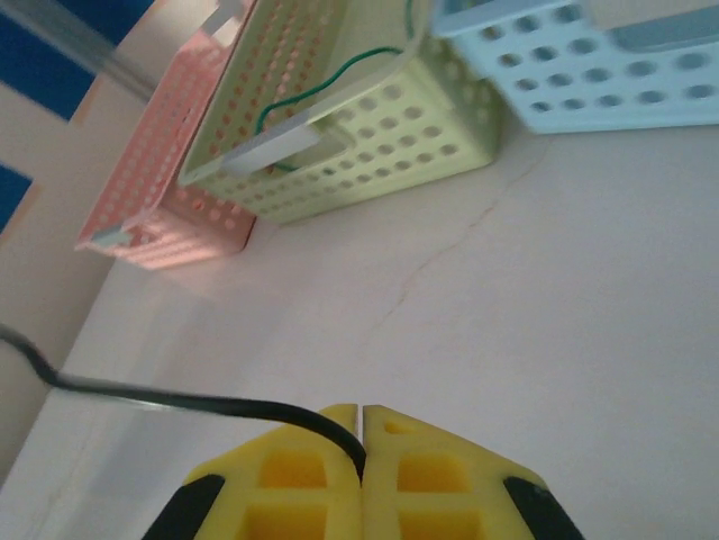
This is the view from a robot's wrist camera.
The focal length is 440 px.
Estimate how far from the lens pixel x=703, y=345 is. (Unit: cm) -> 13.8 cm.
Estimate the distance from the camera to pixel x=535, y=366. (Unit: cm) -> 17.0 cm.
Checking: how far is pixel x=276, y=164 from pixel x=106, y=423 in cm? -> 31.8 cm.
What's the depth of pixel x=457, y=127 in this frame in cm? -> 20.7 cm.
what depth is pixel x=69, y=91 at
(Unit: cm) -> 69.8 cm.
Pixel x=457, y=127 to pixel x=69, y=91, how far in cm? -> 73.9 cm.
What's the spatial distance between pixel x=703, y=345 and pixel x=399, y=495 in cm? -> 13.0 cm.
Nearer to camera: pixel x=106, y=423, or pixel x=399, y=495? -> Pixel x=399, y=495.
